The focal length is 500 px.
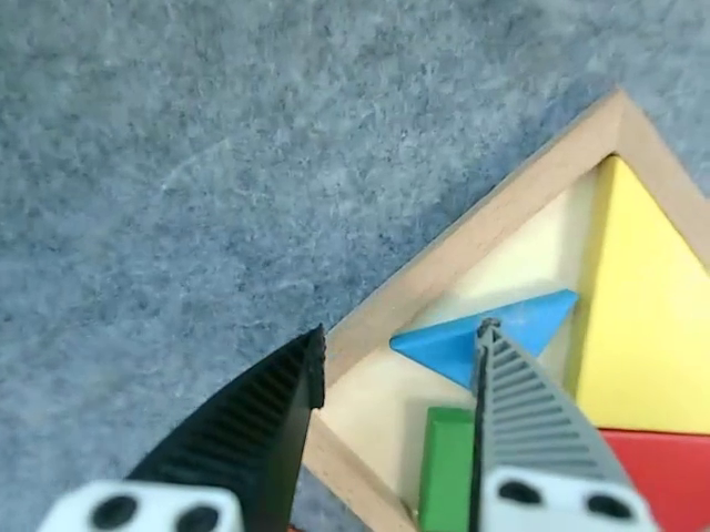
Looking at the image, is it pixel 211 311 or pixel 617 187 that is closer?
pixel 617 187

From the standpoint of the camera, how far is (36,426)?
0.479ft

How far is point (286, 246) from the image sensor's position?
131 millimetres

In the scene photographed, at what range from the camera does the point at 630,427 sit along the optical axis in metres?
0.129

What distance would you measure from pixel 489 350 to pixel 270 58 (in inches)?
3.36

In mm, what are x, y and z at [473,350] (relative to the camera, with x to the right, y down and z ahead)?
(29, 20, 123)

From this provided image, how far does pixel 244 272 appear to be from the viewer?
0.435ft

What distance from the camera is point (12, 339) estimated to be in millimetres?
140

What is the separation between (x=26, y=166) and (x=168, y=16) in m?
0.053

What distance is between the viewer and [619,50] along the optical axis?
0.116m

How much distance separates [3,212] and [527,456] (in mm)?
137

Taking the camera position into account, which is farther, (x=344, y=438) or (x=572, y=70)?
(x=344, y=438)

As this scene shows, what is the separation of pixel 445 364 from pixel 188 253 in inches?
2.86

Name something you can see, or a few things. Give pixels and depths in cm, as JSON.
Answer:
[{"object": "grey table", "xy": [166, 166], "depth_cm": 12.7}, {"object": "blue triangle", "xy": [444, 343], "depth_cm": 12.5}]

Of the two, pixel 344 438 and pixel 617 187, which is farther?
pixel 344 438

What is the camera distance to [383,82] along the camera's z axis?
0.120 m

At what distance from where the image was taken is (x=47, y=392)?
5.64 inches

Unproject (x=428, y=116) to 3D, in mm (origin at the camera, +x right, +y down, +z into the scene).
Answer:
(18, -37, 122)
